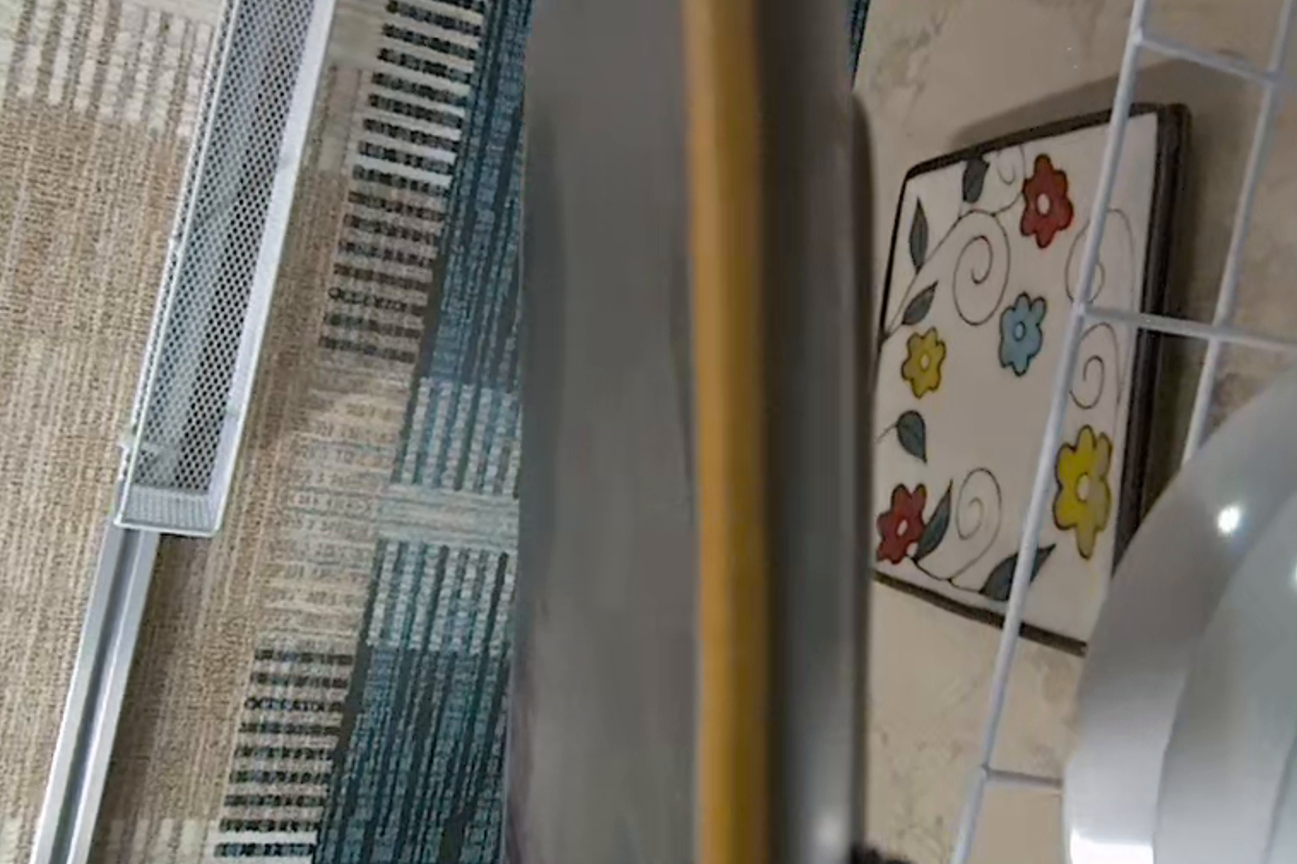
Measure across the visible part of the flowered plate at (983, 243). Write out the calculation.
Real size: about 21.2 cm
Edge pixels: (987, 616), (1039, 131)
Size in pixels = sqrt((1039 - 987)^2 + (616 - 131)^2) = 488 px
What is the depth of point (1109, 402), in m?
0.47
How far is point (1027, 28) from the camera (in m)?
0.62
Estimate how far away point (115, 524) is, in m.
0.65
